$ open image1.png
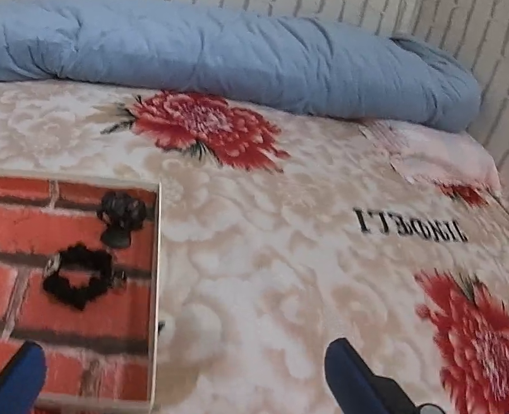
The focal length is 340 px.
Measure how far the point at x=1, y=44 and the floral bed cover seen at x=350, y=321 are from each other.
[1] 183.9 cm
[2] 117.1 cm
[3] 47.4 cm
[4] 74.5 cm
[4] 74.5 cm
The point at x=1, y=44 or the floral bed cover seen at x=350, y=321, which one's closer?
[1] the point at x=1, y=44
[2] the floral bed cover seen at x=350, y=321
[2] the floral bed cover seen at x=350, y=321
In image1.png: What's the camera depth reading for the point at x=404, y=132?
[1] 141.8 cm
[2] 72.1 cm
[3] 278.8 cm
[2] 72.1 cm
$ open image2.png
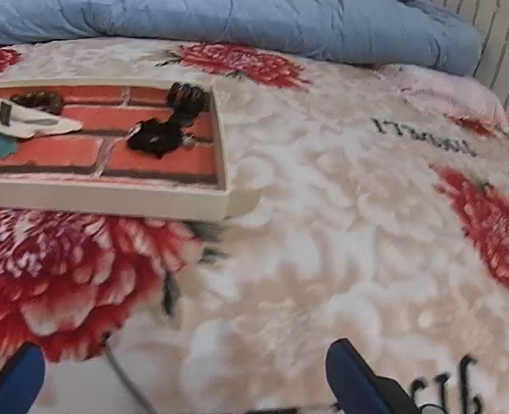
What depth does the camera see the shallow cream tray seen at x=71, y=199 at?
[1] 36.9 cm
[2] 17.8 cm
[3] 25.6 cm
[3] 25.6 cm
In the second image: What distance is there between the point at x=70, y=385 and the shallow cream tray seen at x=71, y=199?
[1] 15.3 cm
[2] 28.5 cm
[1] 15.3 cm
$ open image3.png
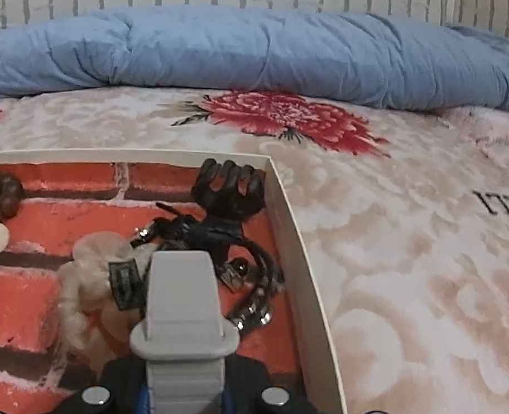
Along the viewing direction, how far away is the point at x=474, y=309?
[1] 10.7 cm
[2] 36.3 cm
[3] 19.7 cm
[3] 19.7 cm
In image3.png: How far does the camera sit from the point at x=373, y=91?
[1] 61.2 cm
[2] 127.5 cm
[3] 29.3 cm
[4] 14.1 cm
[1] 61.2 cm
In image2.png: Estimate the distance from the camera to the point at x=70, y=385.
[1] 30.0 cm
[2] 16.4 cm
[2] 16.4 cm
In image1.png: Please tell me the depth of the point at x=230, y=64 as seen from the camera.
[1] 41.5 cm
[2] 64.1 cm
[2] 64.1 cm
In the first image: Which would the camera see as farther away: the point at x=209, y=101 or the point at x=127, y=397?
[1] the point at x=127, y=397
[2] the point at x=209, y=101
[2] the point at x=209, y=101
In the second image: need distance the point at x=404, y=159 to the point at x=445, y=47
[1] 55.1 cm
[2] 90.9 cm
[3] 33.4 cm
[1] 55.1 cm
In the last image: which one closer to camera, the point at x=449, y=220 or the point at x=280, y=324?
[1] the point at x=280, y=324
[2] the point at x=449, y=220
[1] the point at x=280, y=324
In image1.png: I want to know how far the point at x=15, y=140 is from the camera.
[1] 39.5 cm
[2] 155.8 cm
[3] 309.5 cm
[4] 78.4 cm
[1] 39.5 cm
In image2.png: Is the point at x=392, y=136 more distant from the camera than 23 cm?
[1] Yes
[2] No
[1] Yes
